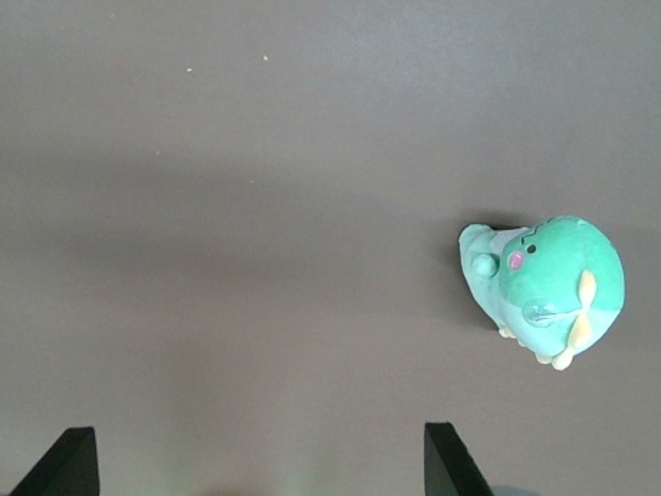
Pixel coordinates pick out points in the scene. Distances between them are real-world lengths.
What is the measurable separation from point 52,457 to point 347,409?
58.9 cm

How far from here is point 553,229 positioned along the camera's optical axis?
48.3cm

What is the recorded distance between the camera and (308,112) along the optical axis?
23.52 inches

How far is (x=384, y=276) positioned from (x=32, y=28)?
18.68 inches

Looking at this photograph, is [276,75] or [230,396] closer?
[276,75]

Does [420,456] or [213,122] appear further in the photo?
[420,456]

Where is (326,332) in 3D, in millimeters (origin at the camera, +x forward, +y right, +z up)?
(665, -5, -100)

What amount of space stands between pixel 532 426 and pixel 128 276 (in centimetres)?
52.1

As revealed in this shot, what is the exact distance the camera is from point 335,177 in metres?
0.616

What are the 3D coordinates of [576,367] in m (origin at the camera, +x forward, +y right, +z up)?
(0.677, 0.291, -0.141)

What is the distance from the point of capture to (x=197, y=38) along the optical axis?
576 millimetres

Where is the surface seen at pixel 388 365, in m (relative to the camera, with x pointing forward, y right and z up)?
(0.677, 0.069, -0.141)

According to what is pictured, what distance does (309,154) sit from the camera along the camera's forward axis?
0.609 m

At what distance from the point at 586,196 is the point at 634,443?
1.049 feet

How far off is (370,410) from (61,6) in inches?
22.84

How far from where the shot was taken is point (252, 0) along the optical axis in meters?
0.567

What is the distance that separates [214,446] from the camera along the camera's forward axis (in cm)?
70.7

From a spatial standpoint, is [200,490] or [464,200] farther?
[200,490]

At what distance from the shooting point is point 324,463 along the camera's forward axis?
71.3 centimetres

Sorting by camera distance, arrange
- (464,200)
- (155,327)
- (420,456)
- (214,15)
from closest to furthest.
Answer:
1. (214,15)
2. (464,200)
3. (155,327)
4. (420,456)

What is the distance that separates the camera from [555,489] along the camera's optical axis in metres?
0.721

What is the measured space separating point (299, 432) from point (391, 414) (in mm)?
117

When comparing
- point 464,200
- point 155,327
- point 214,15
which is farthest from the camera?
point 155,327
